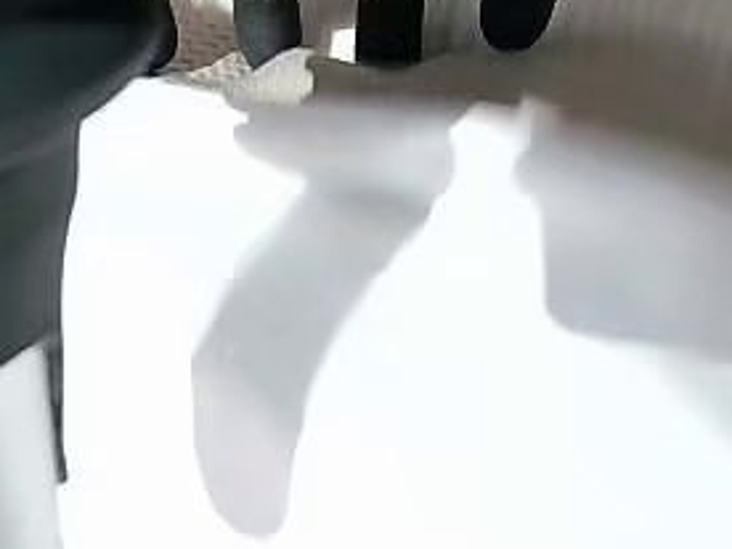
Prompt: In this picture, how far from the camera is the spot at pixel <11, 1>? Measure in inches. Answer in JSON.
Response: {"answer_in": 2.1}

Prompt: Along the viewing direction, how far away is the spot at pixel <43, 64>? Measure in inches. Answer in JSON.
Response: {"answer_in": 2.2}

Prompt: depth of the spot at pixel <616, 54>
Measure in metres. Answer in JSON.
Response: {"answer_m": 0.178}

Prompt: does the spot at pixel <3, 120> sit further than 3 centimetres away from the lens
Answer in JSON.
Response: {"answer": true}

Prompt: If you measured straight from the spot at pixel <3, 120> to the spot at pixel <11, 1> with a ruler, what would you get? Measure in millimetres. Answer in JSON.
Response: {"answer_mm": 8}

